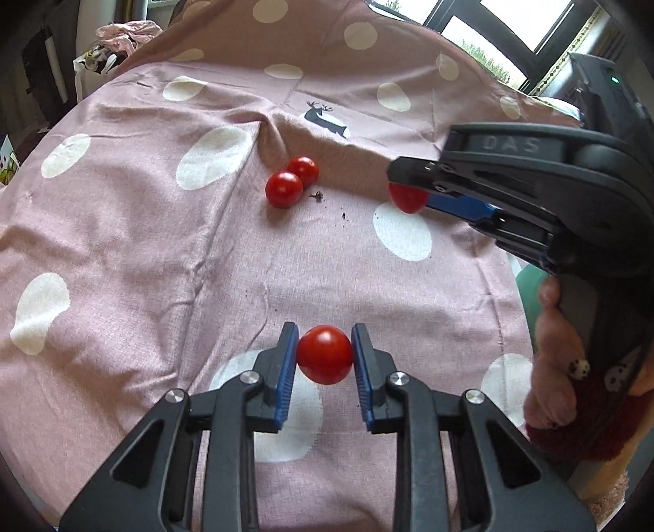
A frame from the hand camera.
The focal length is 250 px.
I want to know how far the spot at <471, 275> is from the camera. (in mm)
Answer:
That's 221 mm.
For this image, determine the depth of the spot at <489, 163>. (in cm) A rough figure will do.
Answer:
7 cm from the camera.
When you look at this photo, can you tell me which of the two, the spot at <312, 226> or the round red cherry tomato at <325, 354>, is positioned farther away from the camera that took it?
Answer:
Farther: the spot at <312, 226>
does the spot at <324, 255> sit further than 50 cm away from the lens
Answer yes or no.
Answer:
No
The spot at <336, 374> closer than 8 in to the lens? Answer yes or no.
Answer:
Yes
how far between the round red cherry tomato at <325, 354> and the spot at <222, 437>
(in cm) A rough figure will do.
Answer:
Approximately 6 cm.
